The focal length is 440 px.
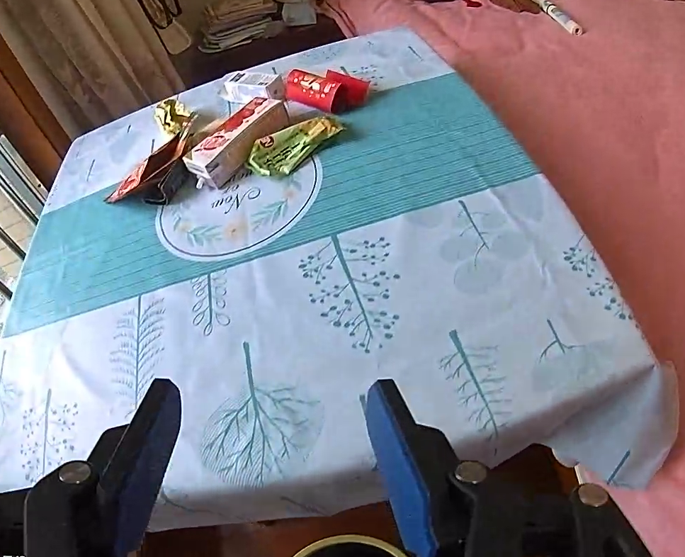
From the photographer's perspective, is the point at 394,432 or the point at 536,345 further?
the point at 536,345

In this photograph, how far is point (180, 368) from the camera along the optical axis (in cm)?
36.1

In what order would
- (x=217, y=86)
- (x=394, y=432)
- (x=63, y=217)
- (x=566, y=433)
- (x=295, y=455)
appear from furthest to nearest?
(x=217, y=86), (x=63, y=217), (x=566, y=433), (x=295, y=455), (x=394, y=432)

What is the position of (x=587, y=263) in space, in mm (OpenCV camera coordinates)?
(219, -11, 343)

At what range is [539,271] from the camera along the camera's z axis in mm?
350

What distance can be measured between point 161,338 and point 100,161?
1.351 ft

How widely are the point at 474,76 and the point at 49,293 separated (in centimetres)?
82.8

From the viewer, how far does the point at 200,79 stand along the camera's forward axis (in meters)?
1.277

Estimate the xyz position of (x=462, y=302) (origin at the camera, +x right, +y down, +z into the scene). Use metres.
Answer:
(0.099, 0.019, 0.349)

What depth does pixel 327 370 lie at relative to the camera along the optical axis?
0.336 m

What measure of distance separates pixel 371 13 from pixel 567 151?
0.772m

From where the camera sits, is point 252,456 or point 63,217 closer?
point 252,456

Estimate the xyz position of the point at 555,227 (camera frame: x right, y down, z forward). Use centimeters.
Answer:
(20.1, -4.5, 37.2)

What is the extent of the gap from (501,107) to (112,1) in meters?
1.023

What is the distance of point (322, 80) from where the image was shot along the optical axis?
0.519 m

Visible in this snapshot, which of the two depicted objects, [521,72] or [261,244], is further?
[521,72]

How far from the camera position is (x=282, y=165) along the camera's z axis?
0.488 meters

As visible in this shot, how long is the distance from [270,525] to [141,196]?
75.2 cm

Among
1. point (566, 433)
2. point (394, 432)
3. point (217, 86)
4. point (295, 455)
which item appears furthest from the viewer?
point (217, 86)

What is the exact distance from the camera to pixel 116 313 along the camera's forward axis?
1.356 feet

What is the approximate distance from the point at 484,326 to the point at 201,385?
23.7 centimetres

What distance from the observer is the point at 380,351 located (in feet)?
1.108

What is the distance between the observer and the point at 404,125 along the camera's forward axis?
498 millimetres
